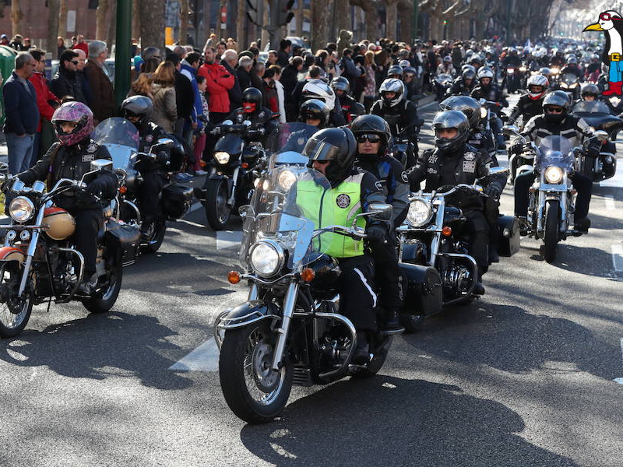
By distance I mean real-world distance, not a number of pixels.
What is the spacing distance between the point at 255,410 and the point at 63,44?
82.6 feet

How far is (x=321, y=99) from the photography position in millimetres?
11757

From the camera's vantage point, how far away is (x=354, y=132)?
8076 millimetres

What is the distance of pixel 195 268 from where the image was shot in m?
10.6

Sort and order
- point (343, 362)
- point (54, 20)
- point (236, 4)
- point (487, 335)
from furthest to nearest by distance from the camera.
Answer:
point (236, 4) → point (54, 20) → point (487, 335) → point (343, 362)

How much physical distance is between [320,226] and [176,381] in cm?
146

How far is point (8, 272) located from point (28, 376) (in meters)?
1.16

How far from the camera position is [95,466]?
534cm

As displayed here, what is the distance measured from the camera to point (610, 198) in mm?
16761

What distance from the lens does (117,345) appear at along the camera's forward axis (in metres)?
7.75

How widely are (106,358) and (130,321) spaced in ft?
3.43

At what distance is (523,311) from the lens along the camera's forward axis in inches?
361

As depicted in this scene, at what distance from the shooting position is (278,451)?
5.63m

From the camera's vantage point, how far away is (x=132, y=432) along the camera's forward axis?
5.89 metres

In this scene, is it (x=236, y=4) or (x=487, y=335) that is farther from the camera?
(x=236, y=4)

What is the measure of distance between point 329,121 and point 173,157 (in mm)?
2062

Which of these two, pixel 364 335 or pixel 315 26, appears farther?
pixel 315 26

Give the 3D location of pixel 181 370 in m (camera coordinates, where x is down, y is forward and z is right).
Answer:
(0.84, 7.16, -0.79)

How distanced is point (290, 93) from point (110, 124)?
9.02 meters

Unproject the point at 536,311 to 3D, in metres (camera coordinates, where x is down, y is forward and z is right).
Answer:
(0.61, 9.19, 1.76)

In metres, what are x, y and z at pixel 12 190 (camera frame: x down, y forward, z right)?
(-0.30, 8.13, -2.06)

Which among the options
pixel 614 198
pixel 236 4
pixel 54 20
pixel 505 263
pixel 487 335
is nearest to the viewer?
pixel 487 335

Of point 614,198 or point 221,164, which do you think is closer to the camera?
point 221,164
